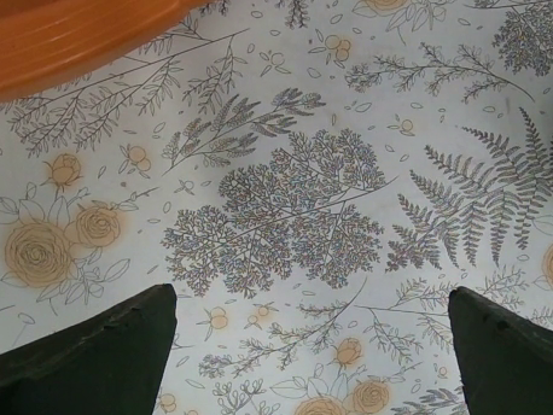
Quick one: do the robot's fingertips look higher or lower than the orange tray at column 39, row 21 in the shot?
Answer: lower
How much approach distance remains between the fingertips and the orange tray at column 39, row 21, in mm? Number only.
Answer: 93
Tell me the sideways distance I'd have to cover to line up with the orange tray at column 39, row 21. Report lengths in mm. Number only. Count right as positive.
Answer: -104
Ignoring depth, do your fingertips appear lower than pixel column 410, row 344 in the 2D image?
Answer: no
